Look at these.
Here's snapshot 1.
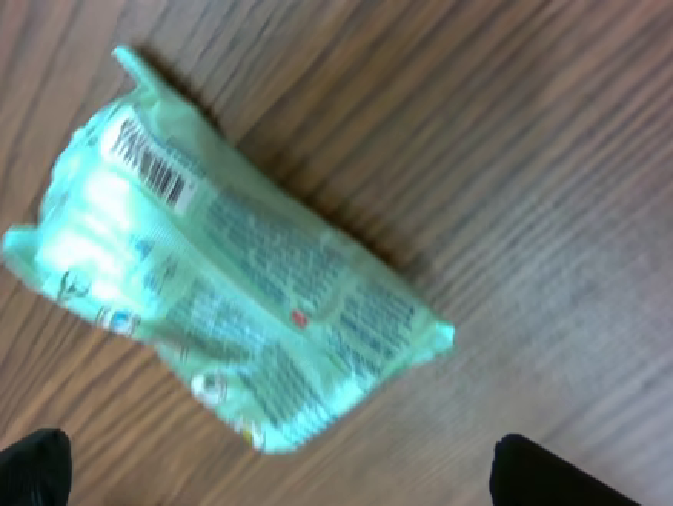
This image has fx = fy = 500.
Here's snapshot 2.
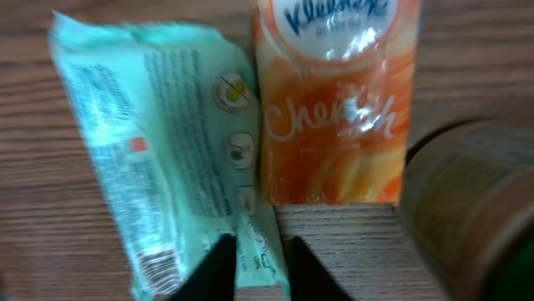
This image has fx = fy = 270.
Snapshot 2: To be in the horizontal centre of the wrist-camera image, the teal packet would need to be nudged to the right.
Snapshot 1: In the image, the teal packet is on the left.
